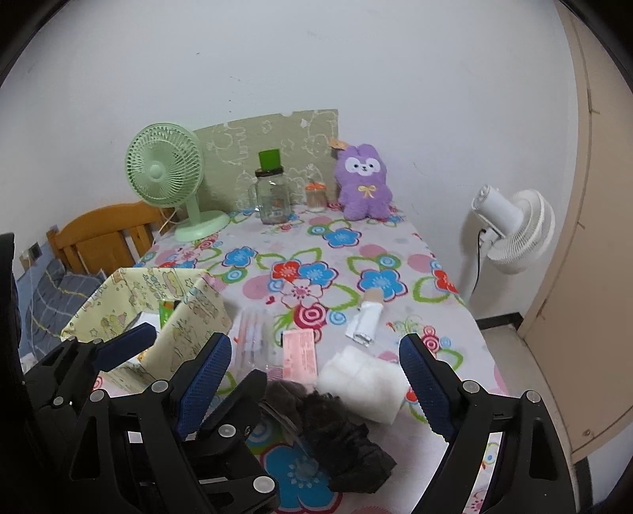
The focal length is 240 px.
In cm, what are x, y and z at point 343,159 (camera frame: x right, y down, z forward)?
(7.5, -29.2, 58.7)

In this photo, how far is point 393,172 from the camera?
0.658 metres

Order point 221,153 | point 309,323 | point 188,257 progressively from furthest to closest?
point 221,153 > point 188,257 > point 309,323

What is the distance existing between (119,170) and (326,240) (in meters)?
0.794

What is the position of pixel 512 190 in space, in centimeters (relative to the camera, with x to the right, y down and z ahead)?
(73.4, -29.9, 64.3)

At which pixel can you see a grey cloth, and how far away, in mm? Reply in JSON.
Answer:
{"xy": [283, 395], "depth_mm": 192}

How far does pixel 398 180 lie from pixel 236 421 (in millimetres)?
735

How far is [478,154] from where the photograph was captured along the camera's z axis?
1.947 feet

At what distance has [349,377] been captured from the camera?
227mm

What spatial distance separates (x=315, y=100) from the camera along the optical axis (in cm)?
54.5

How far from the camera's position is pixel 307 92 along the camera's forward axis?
53.1 cm

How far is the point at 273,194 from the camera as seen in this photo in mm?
564

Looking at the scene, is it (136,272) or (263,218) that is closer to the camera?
(136,272)

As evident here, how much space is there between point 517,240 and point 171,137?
90.7cm

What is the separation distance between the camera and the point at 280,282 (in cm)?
40.3

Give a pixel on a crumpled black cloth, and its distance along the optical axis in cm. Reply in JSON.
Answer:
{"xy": [348, 439], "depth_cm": 16.7}

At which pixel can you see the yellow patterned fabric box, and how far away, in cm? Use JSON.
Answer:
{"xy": [185, 328], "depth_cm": 22.2}

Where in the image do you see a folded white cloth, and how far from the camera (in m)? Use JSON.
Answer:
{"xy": [362, 379], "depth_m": 0.223}

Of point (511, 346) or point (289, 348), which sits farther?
point (511, 346)

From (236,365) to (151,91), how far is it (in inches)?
32.49

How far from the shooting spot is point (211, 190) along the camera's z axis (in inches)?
27.24
